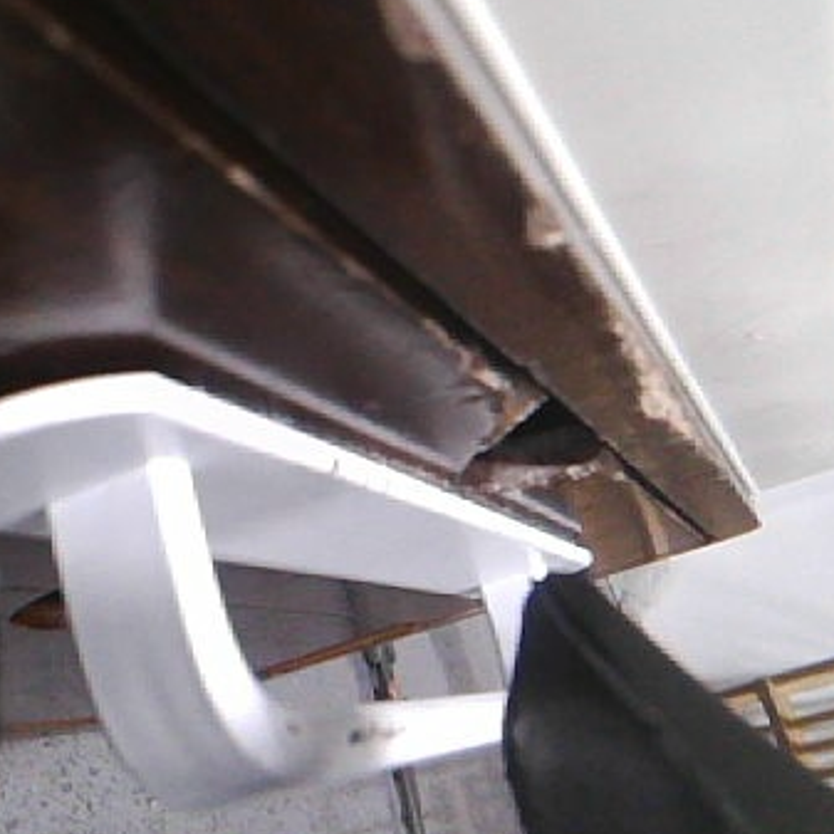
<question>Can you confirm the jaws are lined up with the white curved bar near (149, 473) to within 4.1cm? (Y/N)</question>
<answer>Y</answer>
